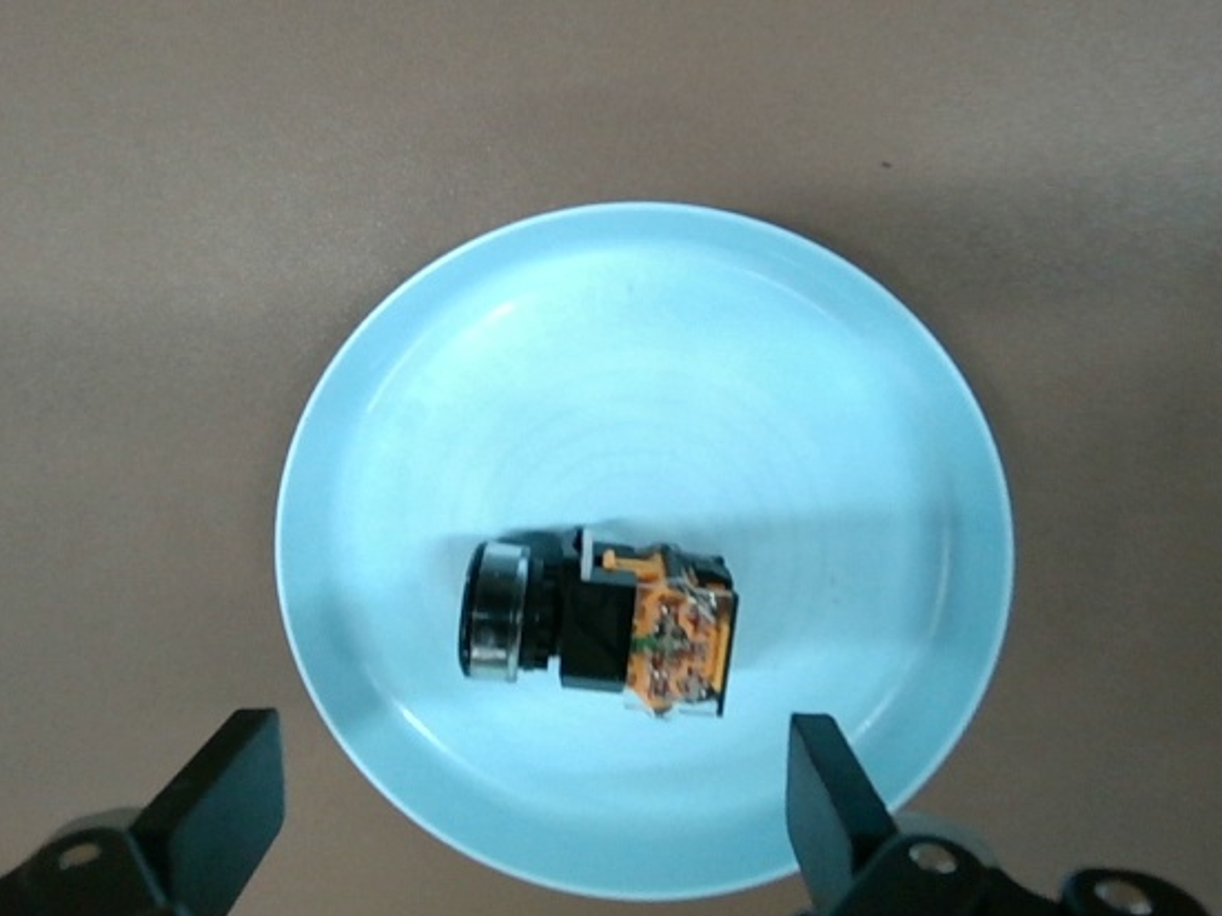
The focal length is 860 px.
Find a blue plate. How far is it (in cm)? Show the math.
Pixel: (537, 362)
Opposite edges: (338, 738), (949, 360)
Apparent span = √((949 − 338)² + (738 − 360)²) = 718 px
True span ≈ 18.8 cm
Distance = focal length × true span ÷ apparent span = 860 × 18.8 ÷ 718 = 22.5 cm
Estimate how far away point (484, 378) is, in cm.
22.5
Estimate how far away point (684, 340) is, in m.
0.219
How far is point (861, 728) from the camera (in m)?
0.234
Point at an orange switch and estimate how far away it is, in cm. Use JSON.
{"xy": [599, 630], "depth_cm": 20.9}
